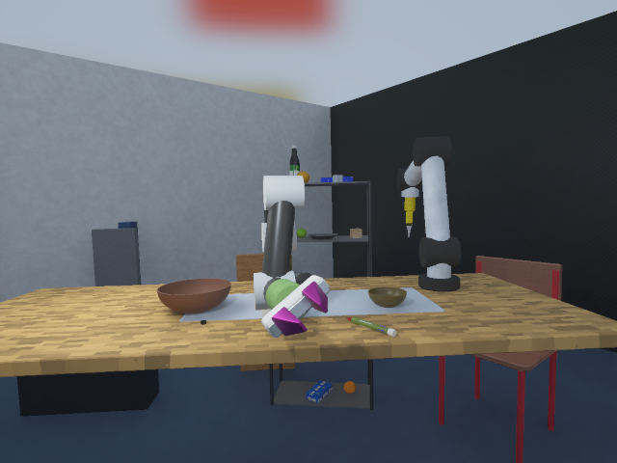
How much farther away does the bowl at <387, 300> sit than the marker at <372, 326>? 0.13m
Distance of the surface at <216, 422> from the lens? 1.95m
i need the depth for the surface at <34, 427> 1.93m
Compute the depth of the surface at <159, 452> in camera coordinates. 1.71m
What depth does the camera see the surface at <406, 198> at? 1.50m
What's the depth of the surface at <404, 451> in this frame? 1.68m
Find the distance between the surface at <274, 198> and the camera. 0.70m
how far is it the marker at <372, 326> to the surface at <274, 198> 0.34m
